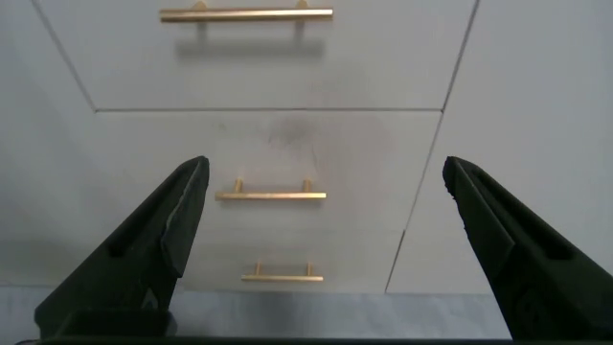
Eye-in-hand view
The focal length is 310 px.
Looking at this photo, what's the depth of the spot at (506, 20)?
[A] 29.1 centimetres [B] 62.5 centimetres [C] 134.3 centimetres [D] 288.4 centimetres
A

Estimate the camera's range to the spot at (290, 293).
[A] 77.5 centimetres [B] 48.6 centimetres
A

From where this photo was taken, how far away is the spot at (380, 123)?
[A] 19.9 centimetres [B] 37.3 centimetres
B

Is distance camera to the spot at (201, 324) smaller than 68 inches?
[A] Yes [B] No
A

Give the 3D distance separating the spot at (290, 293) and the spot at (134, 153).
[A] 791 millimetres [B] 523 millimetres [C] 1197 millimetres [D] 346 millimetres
B

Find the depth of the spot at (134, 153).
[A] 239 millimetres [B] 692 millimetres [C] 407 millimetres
C

